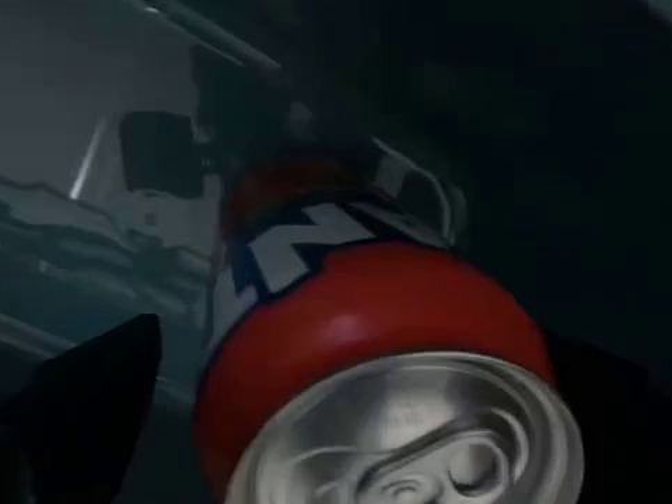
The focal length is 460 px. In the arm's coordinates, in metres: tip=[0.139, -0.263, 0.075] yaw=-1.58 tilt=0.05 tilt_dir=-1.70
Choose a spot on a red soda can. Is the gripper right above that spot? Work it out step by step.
Red soda can: at (381, 378)
Going straight down, the gripper lands at: (316, 331)
Error right in the image: about 0.004 m
Error up in the image: about 0.015 m (measured parallel to the ground, though from here the point appears below the landing spot)
Image right, in the arm's axes = (cos(yaw), sin(yaw)) = (cos(-1.58), sin(-1.58)) = (-0.009, -1.000)
Image up, in the arm's axes = (-sin(yaw), cos(yaw)) = (1.000, -0.009)
Move = error right * image right + error up * image up = 0.004 * (-0.009, -1.000) + 0.015 * (1.000, -0.009) = (0.015, -0.004) m
Goal = tip + move = (0.139, -0.263) + (0.015, -0.004) = (0.154, -0.267) m
Length of the move = sqrt(0.015^2 + (-0.004)^2) = 0.016 m
Lined up (within 0.02 m)? 0.016 < 0.02, so yes
